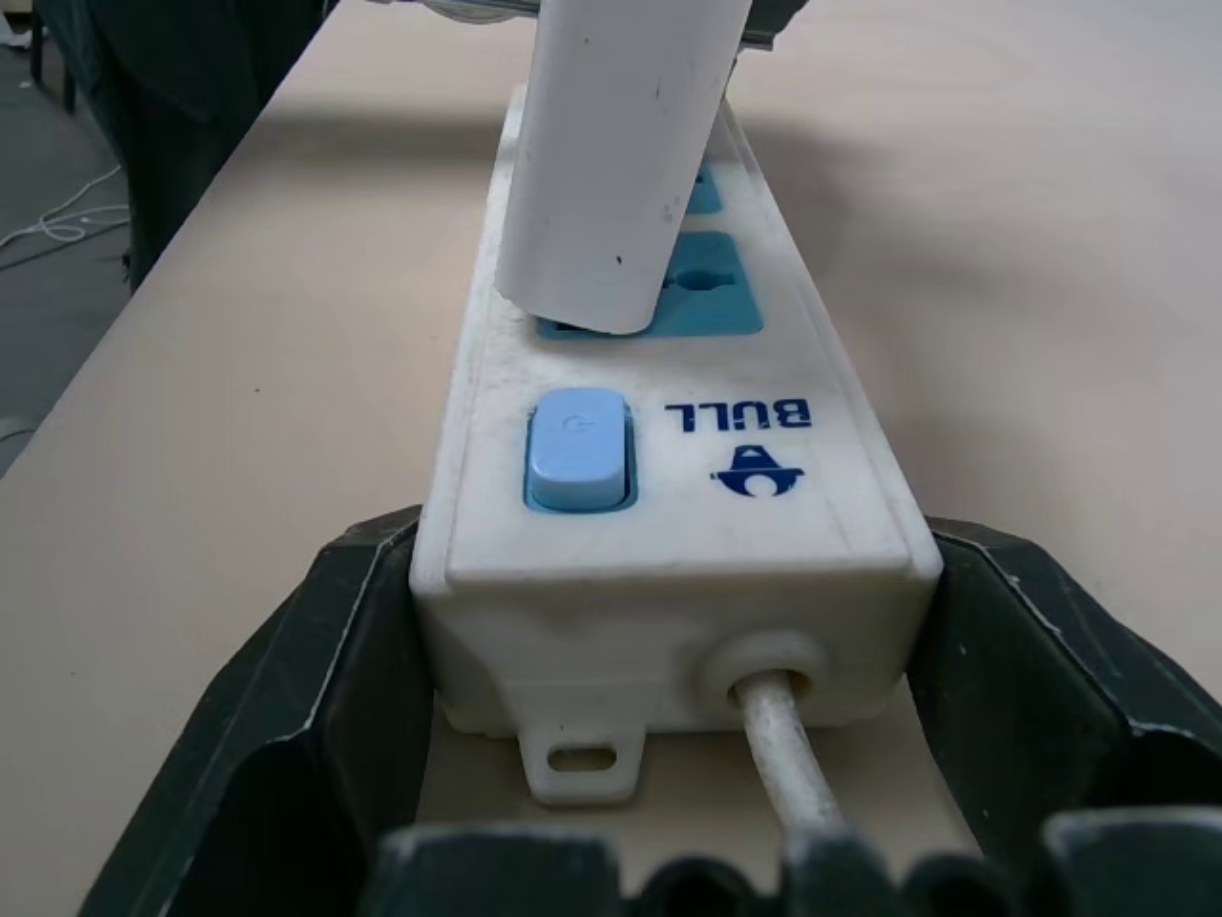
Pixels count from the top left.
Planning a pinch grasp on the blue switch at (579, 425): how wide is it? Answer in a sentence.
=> To grasp the blue switch at (579, 425), the gripper must open about 11 mm.
